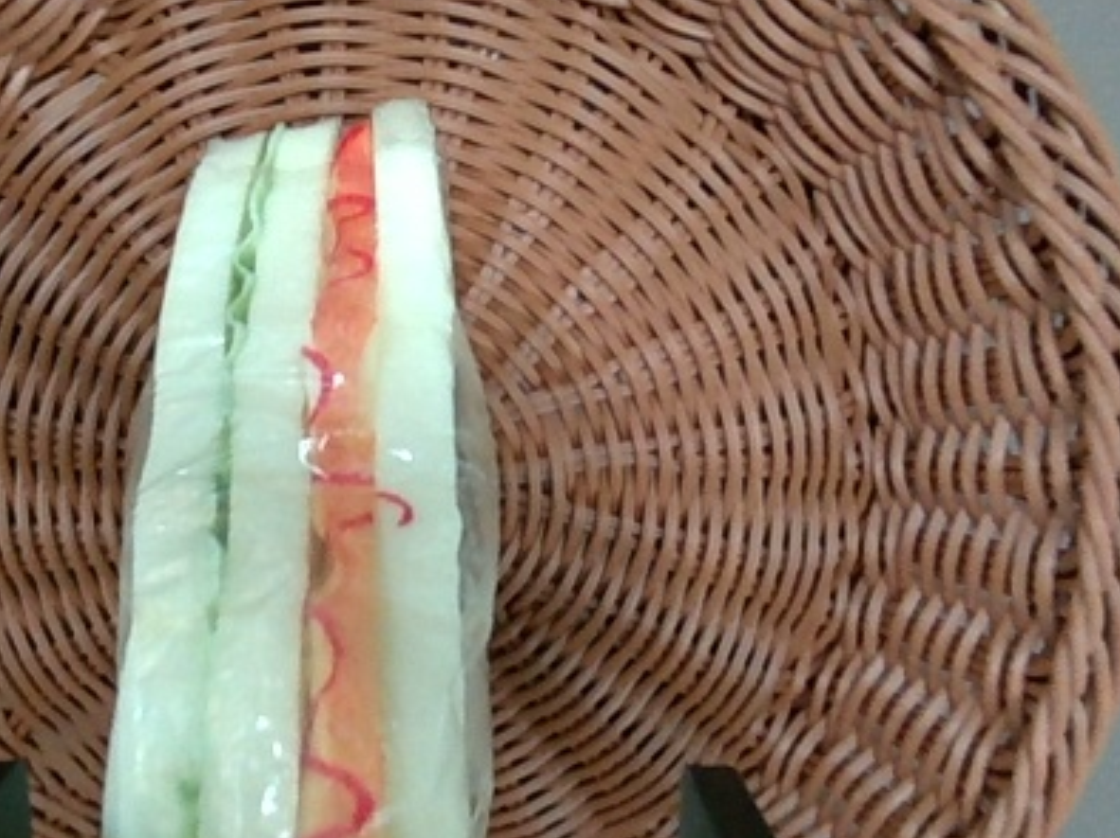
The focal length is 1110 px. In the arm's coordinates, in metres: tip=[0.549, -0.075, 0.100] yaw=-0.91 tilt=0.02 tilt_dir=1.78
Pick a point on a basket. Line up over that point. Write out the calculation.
Basket: at (808, 279)
Spot straight below the gripper: (363, 782)
Error right in the image ~ 0.089 m
Error up in the image ~ 0.072 m
Image right, in the arm's axes = (cos(yaw), sin(yaw)) = (cos(-0.91), sin(-0.91)) = (0.614, -0.790)
Image up, in the arm's axes = (-sin(yaw), cos(yaw)) = (0.790, 0.614)
Move = error right * image right + error up * image up = 0.089 * (0.614, -0.790) + 0.072 * (0.790, 0.614) = (0.112, -0.026) m
Goal = tip + move = (0.549, -0.075) + (0.112, -0.026) = (0.661, -0.101) m
Length of the move = sqrt(0.112**2 + (-0.026)**2) = 0.115 m
Lined up already (within 0.02 m)? 0.115 >= 0.02, so no
